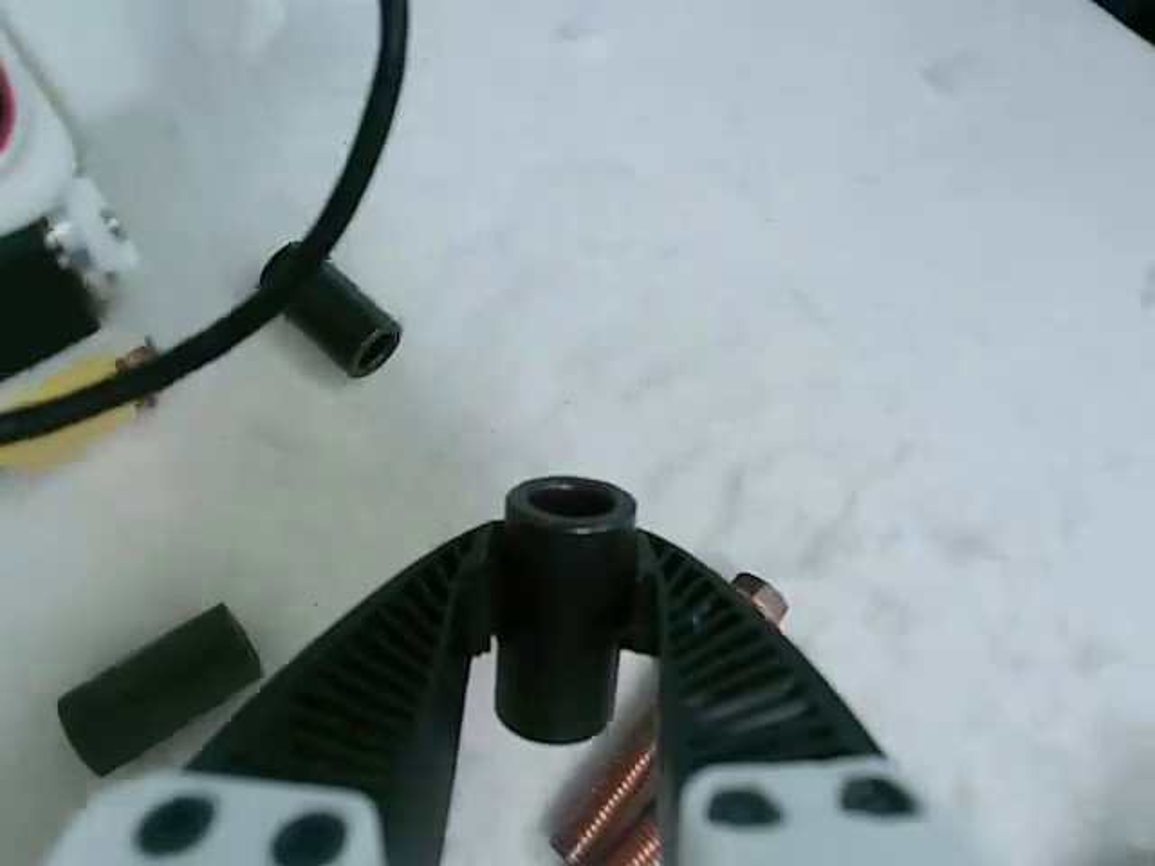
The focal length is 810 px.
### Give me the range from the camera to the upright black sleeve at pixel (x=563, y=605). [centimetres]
Roughly 12.4 centimetres.

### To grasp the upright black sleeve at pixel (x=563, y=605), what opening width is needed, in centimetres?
Roughly 2.2 centimetres.

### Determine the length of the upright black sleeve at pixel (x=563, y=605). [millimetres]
Roughly 43 millimetres.

